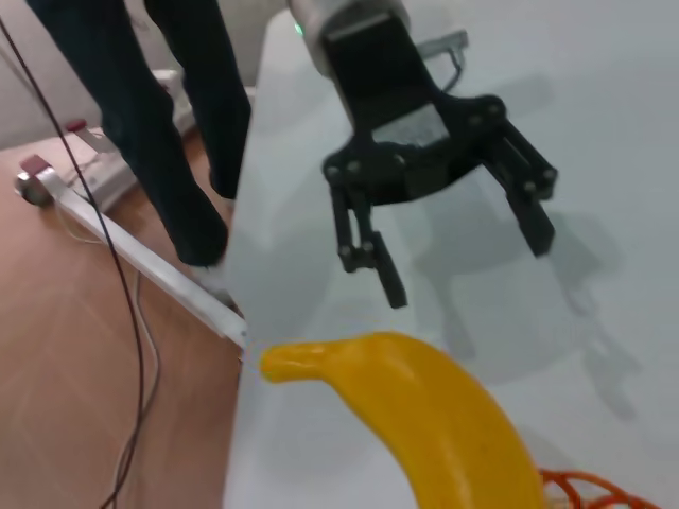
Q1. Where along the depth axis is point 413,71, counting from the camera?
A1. 31.8cm

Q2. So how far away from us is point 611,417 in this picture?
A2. 30.7cm

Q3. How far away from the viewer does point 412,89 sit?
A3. 31.4cm

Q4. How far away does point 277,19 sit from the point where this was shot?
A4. 72.5cm

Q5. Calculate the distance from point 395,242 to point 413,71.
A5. 13.8cm

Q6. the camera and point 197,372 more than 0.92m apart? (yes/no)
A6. Yes

